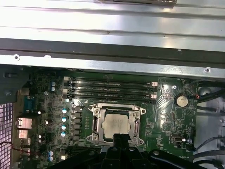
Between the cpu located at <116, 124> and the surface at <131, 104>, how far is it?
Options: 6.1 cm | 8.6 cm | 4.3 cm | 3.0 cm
4.3 cm
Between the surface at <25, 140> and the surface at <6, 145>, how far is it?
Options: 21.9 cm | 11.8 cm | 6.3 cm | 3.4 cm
3.4 cm
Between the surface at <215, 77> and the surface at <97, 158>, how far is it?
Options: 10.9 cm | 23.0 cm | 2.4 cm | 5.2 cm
10.9 cm
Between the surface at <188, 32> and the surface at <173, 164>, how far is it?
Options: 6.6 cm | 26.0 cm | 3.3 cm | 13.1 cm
26.0 cm
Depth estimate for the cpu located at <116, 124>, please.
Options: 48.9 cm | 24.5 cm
24.5 cm
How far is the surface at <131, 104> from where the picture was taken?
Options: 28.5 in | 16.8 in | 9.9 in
9.9 in
